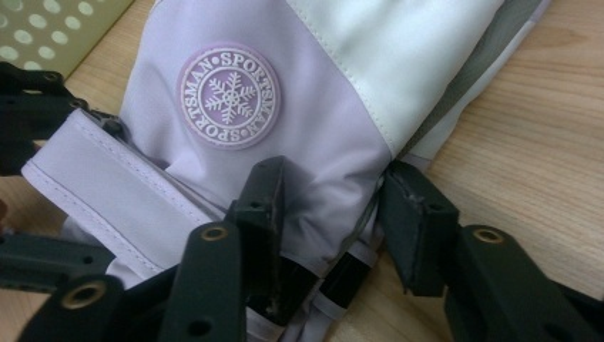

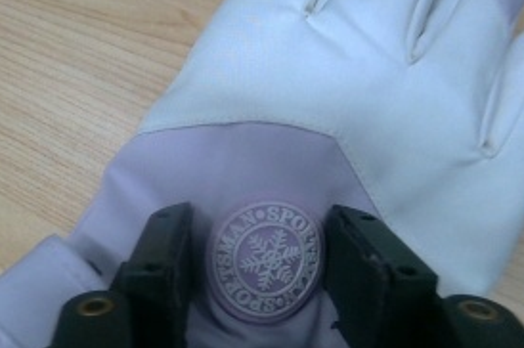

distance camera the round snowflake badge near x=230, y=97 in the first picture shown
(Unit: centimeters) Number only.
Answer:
9.0
